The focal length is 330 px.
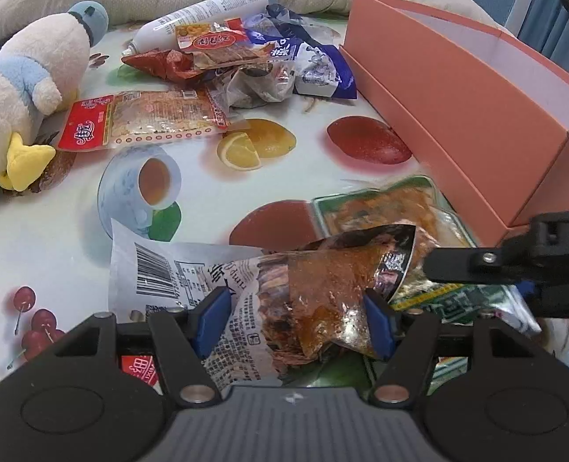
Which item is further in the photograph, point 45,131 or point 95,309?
point 45,131

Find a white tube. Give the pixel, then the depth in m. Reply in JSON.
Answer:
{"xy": [204, 16], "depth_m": 0.371}

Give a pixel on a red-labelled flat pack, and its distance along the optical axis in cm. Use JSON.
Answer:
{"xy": [141, 118], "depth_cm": 27.2}

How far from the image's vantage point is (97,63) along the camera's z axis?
1.224 ft

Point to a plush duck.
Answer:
(9, 96)

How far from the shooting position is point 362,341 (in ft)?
0.450

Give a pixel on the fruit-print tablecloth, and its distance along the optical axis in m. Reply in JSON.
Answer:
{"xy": [53, 229], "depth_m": 0.198}

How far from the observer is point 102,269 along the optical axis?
0.597ft

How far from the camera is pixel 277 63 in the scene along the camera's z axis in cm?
31.4

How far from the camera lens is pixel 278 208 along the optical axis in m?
0.234

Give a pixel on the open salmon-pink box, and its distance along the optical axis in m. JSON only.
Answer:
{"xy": [472, 91], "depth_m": 0.209}

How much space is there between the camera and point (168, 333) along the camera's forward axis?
84 millimetres

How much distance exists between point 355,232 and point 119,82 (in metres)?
0.349

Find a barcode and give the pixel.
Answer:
(156,270)

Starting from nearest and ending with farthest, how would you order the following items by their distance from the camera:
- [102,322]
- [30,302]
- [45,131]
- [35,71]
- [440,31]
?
[102,322], [30,302], [35,71], [45,131], [440,31]

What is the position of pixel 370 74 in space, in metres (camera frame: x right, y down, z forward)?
(0.100, -0.184, 0.347)

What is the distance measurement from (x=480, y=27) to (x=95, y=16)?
56.7 centimetres

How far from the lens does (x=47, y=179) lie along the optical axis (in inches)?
9.07

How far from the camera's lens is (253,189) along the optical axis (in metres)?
0.245

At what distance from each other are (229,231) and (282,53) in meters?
0.264

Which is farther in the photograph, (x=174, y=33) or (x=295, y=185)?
(x=174, y=33)

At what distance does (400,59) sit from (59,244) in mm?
344

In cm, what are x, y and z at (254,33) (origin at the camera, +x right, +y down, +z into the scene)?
(-4.4, -26.9, 39.3)
